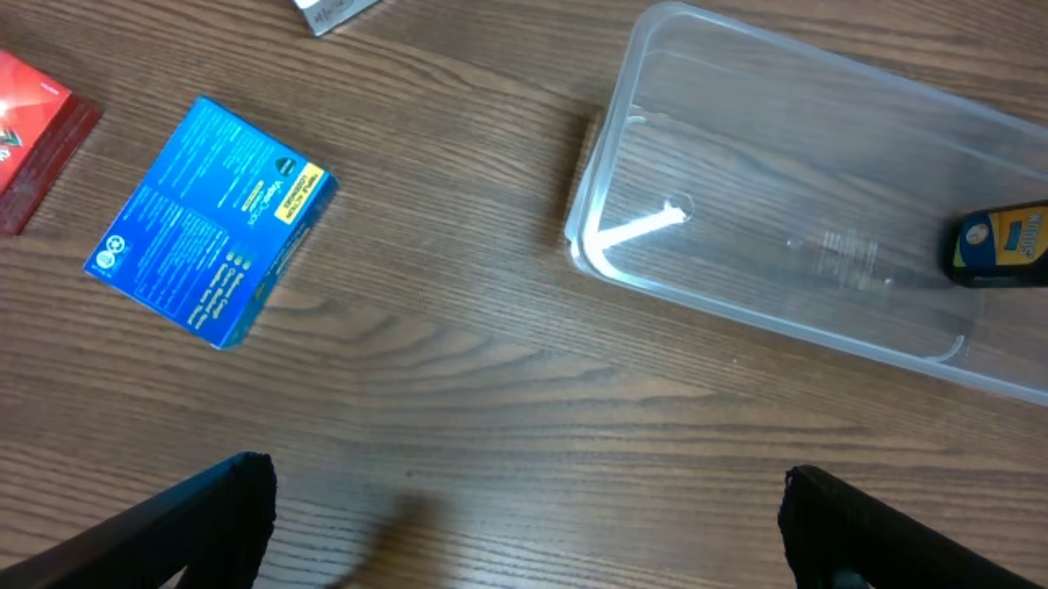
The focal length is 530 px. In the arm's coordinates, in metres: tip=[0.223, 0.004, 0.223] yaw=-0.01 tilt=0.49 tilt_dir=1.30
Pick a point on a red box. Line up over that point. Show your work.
Red box: pixel (49, 120)
Spot straight below the gripper: (471, 356)
Offset right in the picture ~ -0.219 m
Offset up in the picture ~ 0.125 m
Picture right, in the arm's axes = (cos(yaw), sin(yaw)) = (cos(-0.01), sin(-0.01)) = (1.000, -0.010)
Picture up, in the arm's axes = (-sin(yaw), cos(yaw)) = (0.010, 1.000)
Move = offset right * picture right + offset up * picture up = -0.219 * (1.000, -0.010) + 0.125 * (0.010, 1.000) = (-0.218, 0.127) m
Goal = tip + move = (0.223, 0.004) + (-0.218, 0.127) = (0.005, 0.131) m
Length of the move = sqrt((-0.218)**2 + 0.127**2) = 0.252 m
Already lined up (within 0.02 m)? 0.252 >= 0.02, so no
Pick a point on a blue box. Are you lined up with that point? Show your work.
Blue box: pixel (223, 210)
Spot straight below the gripper: (471, 356)
Offset right in the picture ~ -0.134 m
Offset up in the picture ~ 0.081 m
Picture right, in the arm's axes = (cos(yaw), sin(yaw)) = (cos(-0.01), sin(-0.01)) = (1.000, -0.010)
Picture up, in the arm's axes = (-sin(yaw), cos(yaw)) = (0.010, 1.000)
Move = offset right * picture right + offset up * picture up = -0.134 * (1.000, -0.010) + 0.081 * (0.010, 1.000) = (-0.133, 0.082) m
Goal = tip + move = (0.223, 0.004) + (-0.133, 0.082) = (0.090, 0.086) m
Length of the move = sqrt((-0.133)**2 + 0.082**2) = 0.156 m
Lined up (within 0.02 m)? 0.156 >= 0.02, so no
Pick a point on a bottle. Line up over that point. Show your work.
Bottle: pixel (994, 256)
Spot straight below the gripper: (471, 356)
Offset right in the picture ~ 0.321 m
Offset up in the picture ~ 0.064 m
Picture right, in the arm's axes = (cos(yaw), sin(yaw)) = (cos(-0.01), sin(-0.01)) = (1.000, -0.010)
Picture up, in the arm's axes = (-sin(yaw), cos(yaw)) = (0.010, 1.000)
Move = offset right * picture right + offset up * picture up = 0.321 * (1.000, -0.010) + 0.064 * (0.010, 1.000) = (0.322, 0.061) m
Goal = tip + move = (0.223, 0.004) + (0.322, 0.061) = (0.545, 0.065) m
Length of the move = sqrt(0.322**2 + 0.061**2) = 0.328 m
Already lined up (within 0.02 m)? 0.328 >= 0.02, so no
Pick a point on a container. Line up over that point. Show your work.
Container: pixel (791, 169)
Spot straight below the gripper: (471, 356)
Offset right in the picture ~ 0.210 m
Offset up in the picture ~ 0.123 m
Picture right, in the arm's axes = (cos(yaw), sin(yaw)) = (cos(-0.01), sin(-0.01)) = (1.000, -0.010)
Picture up, in the arm's axes = (-sin(yaw), cos(yaw)) = (0.010, 1.000)
Move = offset right * picture right + offset up * picture up = 0.210 * (1.000, -0.010) + 0.123 * (0.010, 1.000) = (0.211, 0.121) m
Goal = tip + move = (0.223, 0.004) + (0.211, 0.121) = (0.434, 0.125) m
Length of the move = sqrt(0.211**2 + 0.121**2) = 0.243 m
Already lined up (within 0.02 m)? 0.243 >= 0.02, so no
